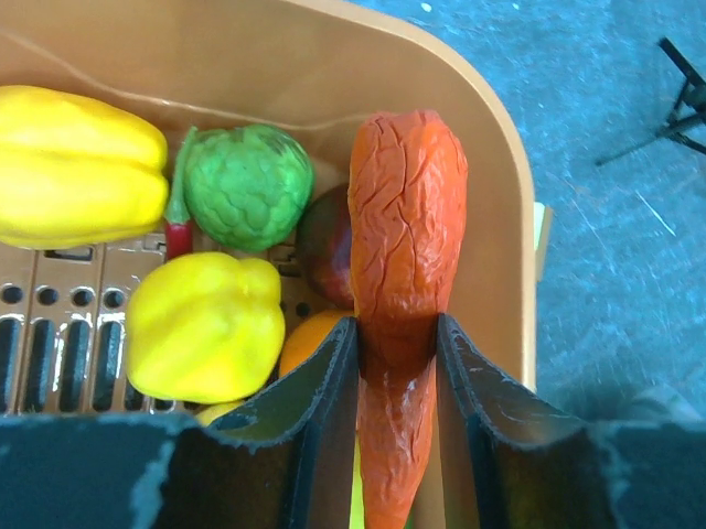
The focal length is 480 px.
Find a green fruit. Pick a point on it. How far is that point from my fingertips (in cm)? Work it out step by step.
Where the fingertips would meet: at (397, 325), depth ≈ 14.9 cm
Green fruit: at (248, 164), depth ≈ 23.8 cm
Ahead = object depth − fingertip depth = 23.8 − 14.9 = 8.9 cm
Right of the fingertips ≈ -7.5 cm
Down from the fingertips ≈ -6.9 cm
Distance = √(ahead² + right² + down²) = √(8.9² + (-7.5)² + (-6.9)²) = 13.5 cm
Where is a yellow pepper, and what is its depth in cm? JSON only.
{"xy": [63, 160], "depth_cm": 21.1}
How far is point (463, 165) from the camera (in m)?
0.137
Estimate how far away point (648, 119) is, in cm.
50.5
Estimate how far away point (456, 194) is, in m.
0.133
